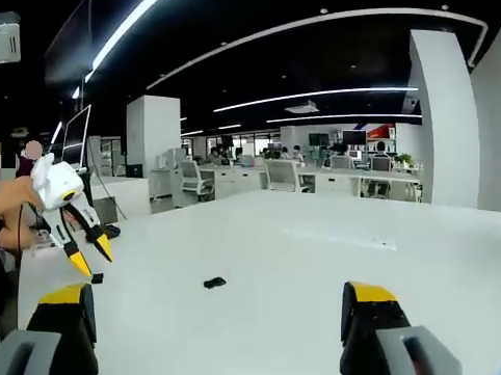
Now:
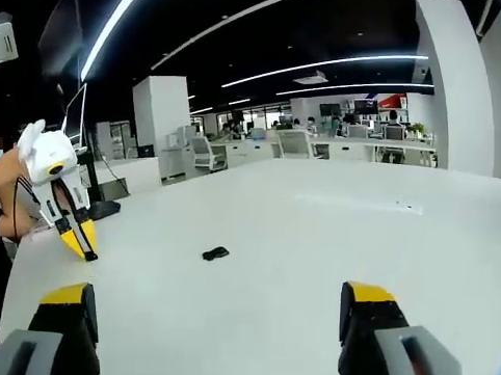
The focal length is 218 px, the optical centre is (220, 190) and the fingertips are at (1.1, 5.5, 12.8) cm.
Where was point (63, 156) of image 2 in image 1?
[75, 184]
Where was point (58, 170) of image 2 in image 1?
[70, 197]
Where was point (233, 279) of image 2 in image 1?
[230, 305]
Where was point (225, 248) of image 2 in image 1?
[223, 278]
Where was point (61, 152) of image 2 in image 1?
[73, 180]
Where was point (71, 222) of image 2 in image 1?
[78, 245]
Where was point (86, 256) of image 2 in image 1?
[93, 278]
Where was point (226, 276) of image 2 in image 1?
[223, 304]
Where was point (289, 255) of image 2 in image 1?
[277, 285]
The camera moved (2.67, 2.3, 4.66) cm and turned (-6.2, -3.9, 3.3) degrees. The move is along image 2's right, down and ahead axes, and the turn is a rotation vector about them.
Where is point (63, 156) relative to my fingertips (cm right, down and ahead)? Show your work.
In image 1: (75, 184)
Lens distortion: too large to triangulate
Depth ~ 22.7 cm
Right of the camera ~ -20.2 cm
Down from the camera ~ -4.4 cm
Offset = (right, down, depth) - fingertips = (-20.2, -4.4, 22.7) - (1.1, 5.5, 12.8) = (-21.3, -9.9, 9.9) cm
Between the fingers? no
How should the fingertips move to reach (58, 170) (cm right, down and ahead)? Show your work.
In image 1: (70, 197)
Lens distortion: too large to triangulate
Depth ~ 23.0 cm
Right of the camera ~ -21.4 cm
Down from the camera ~ -2.6 cm
Offset = (right, down, depth) - fingertips = (-21.4, -2.6, 23.0) - (1.1, 5.5, 12.8) = (-22.5, -8.1, 10.2) cm
Between the fingers? no
